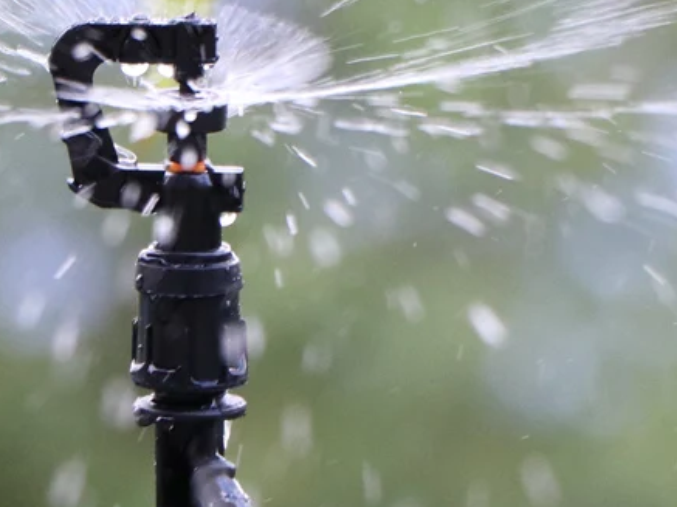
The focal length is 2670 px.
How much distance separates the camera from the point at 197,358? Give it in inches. 13.0 in.
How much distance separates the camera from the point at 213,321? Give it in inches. 13.0 in.
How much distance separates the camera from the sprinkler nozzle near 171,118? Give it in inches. 13.3 in.
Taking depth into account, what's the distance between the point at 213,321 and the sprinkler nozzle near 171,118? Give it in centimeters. 2.6 cm.
